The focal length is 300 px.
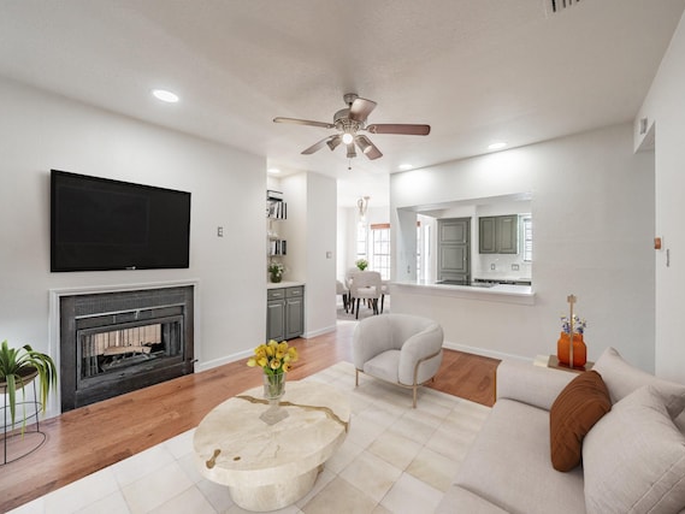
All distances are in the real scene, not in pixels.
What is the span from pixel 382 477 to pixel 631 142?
3.98m

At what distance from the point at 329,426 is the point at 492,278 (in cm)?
516

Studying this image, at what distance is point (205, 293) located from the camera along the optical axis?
11.7 feet

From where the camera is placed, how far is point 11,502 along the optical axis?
164 cm

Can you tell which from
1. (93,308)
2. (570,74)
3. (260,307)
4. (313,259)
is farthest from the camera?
(313,259)

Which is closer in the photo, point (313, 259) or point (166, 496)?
point (166, 496)

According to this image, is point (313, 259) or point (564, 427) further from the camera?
point (313, 259)

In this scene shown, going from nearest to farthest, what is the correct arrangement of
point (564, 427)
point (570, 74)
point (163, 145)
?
point (564, 427) → point (570, 74) → point (163, 145)

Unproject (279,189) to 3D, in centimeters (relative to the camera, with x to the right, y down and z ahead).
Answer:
(-113, -120, 525)

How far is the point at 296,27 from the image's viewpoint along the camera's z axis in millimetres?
1763

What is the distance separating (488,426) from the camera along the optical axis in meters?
1.69

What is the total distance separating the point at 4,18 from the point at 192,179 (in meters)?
1.83

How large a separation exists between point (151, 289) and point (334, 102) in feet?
8.62

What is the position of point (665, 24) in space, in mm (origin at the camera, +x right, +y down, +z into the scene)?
(1884, -1361, 1791)

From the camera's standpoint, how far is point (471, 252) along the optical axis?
235 inches

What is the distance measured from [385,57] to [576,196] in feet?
9.46

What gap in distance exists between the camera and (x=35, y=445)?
83.4 inches

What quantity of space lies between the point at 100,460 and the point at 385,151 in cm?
408

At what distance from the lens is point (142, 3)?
158 centimetres

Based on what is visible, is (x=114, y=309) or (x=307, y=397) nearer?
(x=307, y=397)

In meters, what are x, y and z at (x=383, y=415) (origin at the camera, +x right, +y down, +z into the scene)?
(0.35, 1.37, 2.56)

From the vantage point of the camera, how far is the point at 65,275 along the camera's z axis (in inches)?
101

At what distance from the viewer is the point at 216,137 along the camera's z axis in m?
3.46
